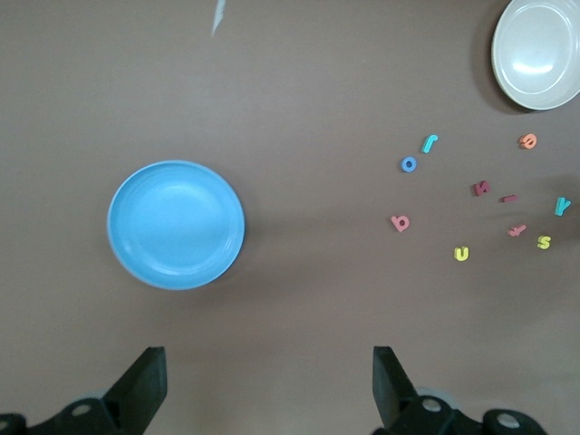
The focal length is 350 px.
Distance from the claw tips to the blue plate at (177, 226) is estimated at 0.420 meters.
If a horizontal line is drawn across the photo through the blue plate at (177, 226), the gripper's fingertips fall below it.
